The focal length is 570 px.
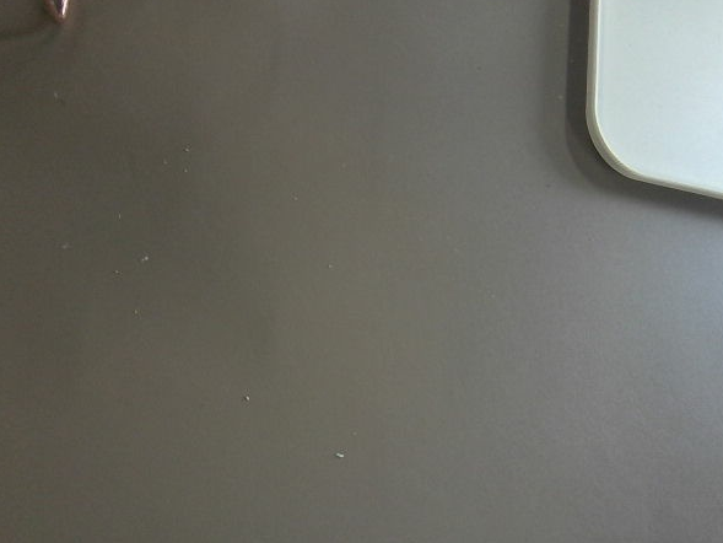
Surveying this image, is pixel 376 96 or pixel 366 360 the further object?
pixel 376 96

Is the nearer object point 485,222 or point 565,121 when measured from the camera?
point 485,222

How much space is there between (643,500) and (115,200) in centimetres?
30.0

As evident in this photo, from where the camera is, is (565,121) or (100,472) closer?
(100,472)

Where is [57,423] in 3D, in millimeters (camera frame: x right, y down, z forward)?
(-123, 62, 232)

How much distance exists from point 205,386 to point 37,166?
118 millimetres

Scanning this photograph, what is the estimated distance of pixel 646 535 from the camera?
29.2 centimetres

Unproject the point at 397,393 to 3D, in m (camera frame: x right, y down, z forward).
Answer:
(0.017, 0.058, 0.270)

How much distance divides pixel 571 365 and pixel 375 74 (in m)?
0.181

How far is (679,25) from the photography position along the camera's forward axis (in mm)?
349

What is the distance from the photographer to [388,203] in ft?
0.930

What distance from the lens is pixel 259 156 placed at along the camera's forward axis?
27.1cm

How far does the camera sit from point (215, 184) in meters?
0.263

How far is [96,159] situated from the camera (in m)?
0.252

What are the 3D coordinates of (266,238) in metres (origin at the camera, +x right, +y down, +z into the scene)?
(-0.044, -0.015, 0.265)

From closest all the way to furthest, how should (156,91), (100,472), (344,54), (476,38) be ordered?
(100,472) → (156,91) → (344,54) → (476,38)

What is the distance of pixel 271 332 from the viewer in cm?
25.9

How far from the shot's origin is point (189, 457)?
0.794 ft

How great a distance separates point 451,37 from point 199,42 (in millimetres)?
130

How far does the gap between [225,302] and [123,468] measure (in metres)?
0.080

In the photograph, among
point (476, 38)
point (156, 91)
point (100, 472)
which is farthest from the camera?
point (476, 38)

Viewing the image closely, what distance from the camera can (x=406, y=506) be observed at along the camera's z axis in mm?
263

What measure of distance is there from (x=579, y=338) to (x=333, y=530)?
0.158 m
